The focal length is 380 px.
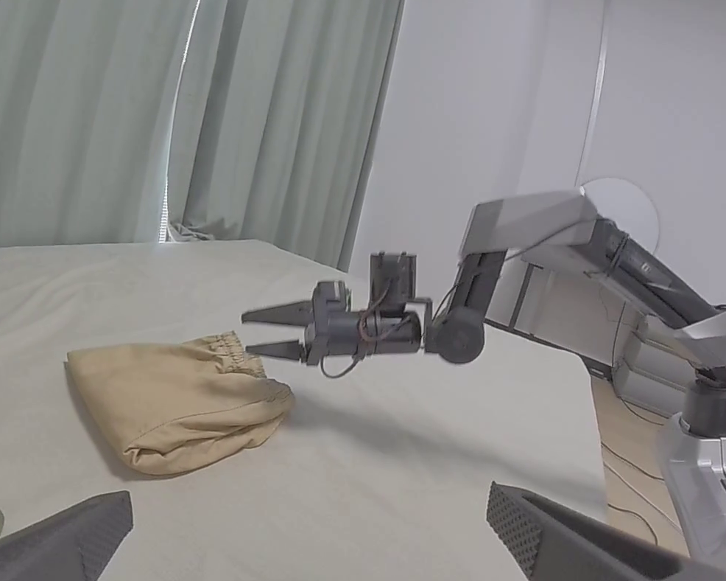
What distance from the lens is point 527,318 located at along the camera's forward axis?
2711 mm

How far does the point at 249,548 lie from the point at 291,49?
184.8cm

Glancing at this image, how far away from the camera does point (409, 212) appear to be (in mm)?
2326

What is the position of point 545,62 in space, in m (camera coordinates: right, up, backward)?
(1.341, 1.610, -2.417)

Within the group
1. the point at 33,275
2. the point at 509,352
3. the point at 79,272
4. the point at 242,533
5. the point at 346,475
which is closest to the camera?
the point at 242,533

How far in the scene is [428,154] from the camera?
7.340 ft

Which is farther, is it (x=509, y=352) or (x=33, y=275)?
(x=509, y=352)

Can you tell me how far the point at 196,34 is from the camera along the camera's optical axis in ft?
3.754

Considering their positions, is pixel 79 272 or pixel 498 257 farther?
pixel 79 272

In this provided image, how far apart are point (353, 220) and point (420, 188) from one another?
461 mm

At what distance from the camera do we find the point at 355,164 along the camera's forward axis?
7.351ft

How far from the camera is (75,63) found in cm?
82.9

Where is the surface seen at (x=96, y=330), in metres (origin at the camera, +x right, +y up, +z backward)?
(-0.441, -0.065, -0.540)

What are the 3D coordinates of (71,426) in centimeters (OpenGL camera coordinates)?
(-31.6, -15.0, -32.8)

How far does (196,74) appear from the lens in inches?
47.35

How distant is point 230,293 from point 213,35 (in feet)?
3.304

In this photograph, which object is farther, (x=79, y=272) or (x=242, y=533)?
(x=79, y=272)

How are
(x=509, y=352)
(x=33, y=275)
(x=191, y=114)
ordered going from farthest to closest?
(x=191, y=114) → (x=509, y=352) → (x=33, y=275)

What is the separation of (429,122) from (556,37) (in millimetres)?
1315

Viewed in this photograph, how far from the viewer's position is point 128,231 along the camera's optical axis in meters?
1.198

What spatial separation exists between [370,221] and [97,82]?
173.5 centimetres

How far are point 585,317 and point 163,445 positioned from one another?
2.874m

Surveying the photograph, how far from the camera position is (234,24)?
123.6 centimetres
